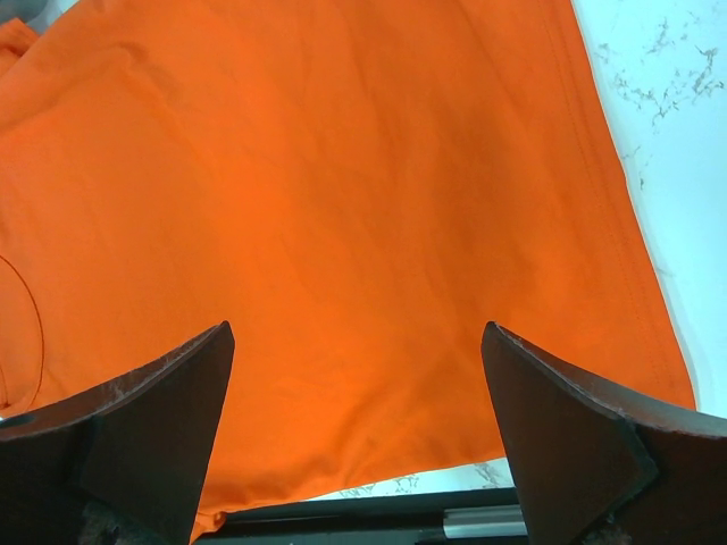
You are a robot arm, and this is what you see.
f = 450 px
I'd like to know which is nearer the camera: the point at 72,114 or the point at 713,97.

The point at 713,97

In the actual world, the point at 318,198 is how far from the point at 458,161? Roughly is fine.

10 cm

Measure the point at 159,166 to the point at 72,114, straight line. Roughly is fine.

9 cm

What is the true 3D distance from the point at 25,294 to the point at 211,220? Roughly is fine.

22 cm

